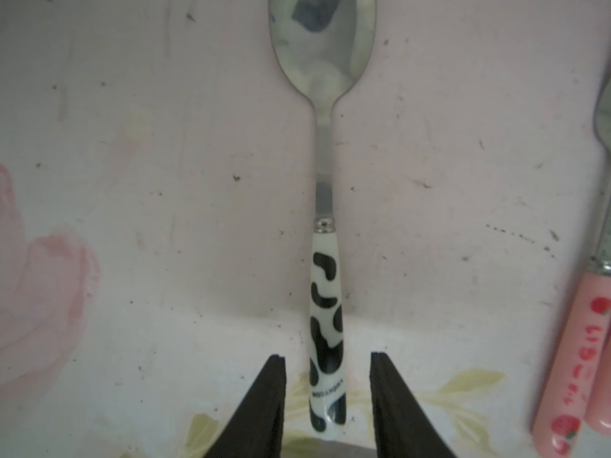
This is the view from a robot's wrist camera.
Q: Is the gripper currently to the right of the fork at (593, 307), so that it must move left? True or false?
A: false
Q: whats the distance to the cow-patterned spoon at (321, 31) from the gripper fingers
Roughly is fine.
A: 12 centimeters
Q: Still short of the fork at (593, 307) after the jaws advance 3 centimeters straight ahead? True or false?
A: false
